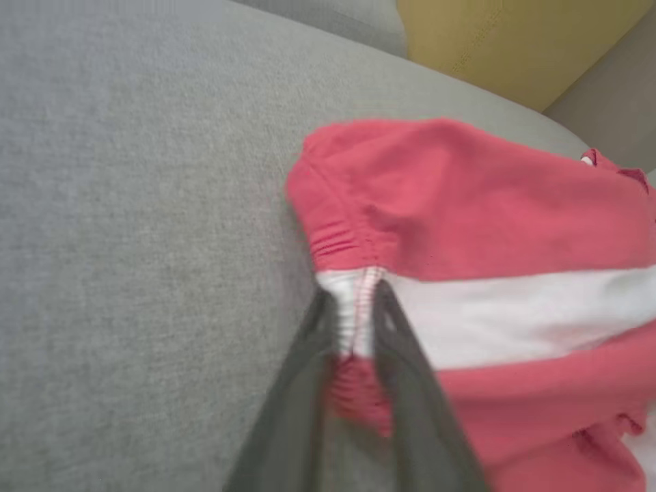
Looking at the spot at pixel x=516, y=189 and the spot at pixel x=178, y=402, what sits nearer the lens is the spot at pixel x=178, y=402.
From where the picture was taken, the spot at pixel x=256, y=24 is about 23.2 centimeters away.
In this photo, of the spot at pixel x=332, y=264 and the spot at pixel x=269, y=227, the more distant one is the spot at pixel x=269, y=227.
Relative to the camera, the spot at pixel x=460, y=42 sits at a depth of 49.9 centimeters.
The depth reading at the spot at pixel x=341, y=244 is 10.3 centimeters.
